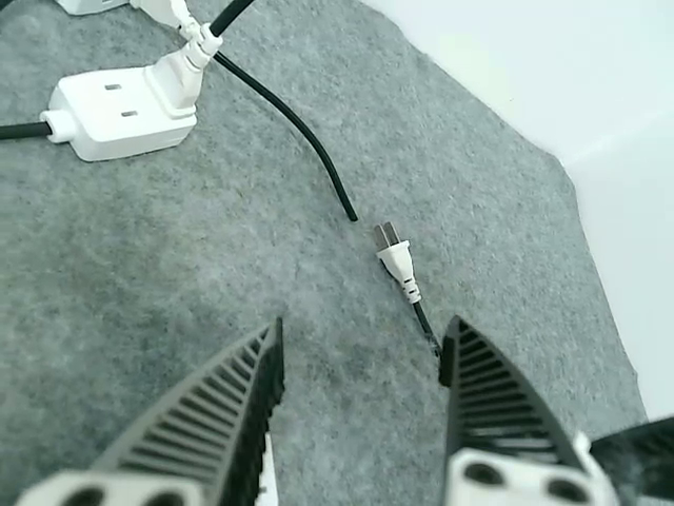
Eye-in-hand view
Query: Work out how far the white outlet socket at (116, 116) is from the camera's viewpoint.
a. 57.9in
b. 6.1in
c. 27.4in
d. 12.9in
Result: b.
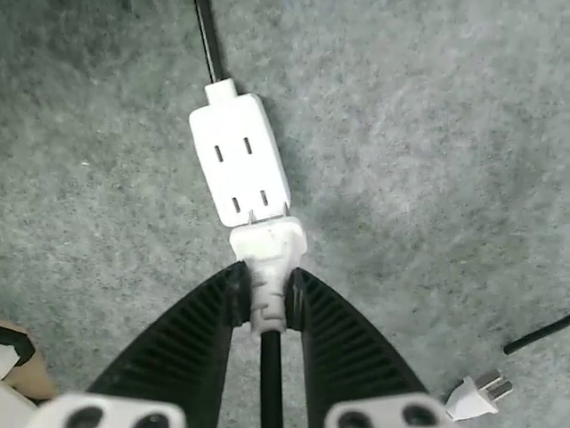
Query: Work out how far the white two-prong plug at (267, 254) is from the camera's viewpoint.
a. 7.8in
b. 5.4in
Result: b.
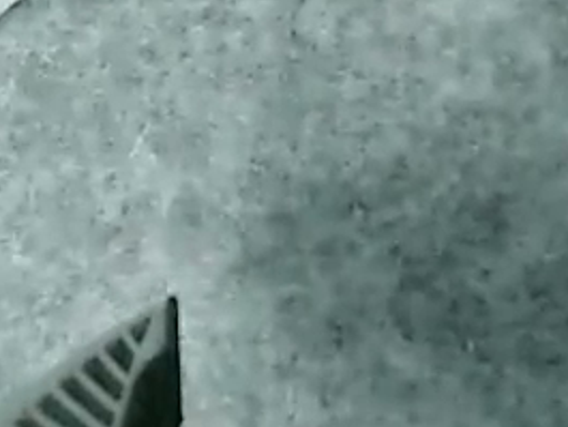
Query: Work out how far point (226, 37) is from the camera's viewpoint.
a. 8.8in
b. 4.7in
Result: b.
